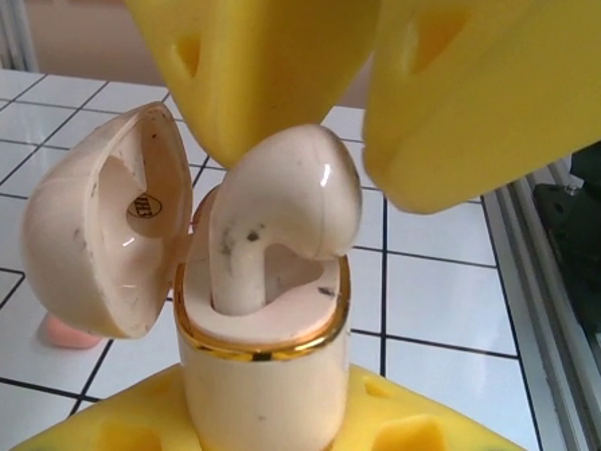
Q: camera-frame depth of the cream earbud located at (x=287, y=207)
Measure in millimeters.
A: 57mm
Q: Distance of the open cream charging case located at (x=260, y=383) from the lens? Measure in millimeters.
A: 59mm
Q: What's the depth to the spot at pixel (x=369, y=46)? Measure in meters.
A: 0.094m
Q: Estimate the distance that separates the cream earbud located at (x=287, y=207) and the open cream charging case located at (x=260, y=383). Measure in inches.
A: 0.8in
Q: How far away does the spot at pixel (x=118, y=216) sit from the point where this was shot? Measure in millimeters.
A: 78mm
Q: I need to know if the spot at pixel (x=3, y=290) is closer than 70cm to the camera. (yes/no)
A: Yes
